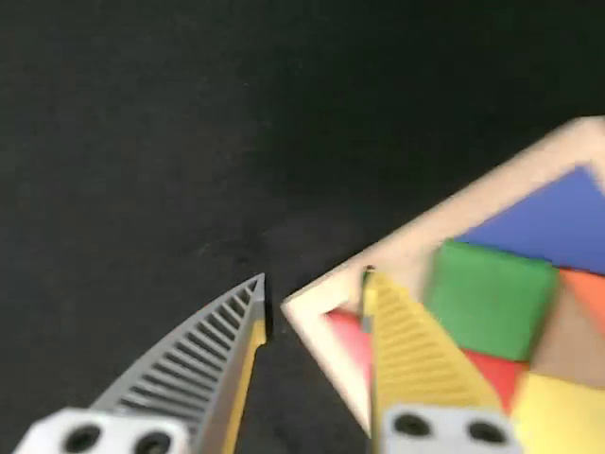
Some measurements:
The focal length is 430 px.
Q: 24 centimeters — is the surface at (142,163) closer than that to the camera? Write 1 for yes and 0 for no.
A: 1
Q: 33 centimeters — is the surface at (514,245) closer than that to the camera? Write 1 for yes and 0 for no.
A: 1
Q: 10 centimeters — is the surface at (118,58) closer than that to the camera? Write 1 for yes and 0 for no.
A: 0
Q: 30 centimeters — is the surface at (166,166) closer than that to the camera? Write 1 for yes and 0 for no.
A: 1
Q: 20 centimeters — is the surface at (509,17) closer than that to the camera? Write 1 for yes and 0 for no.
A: 1
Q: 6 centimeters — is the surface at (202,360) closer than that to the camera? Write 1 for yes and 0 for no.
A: 0
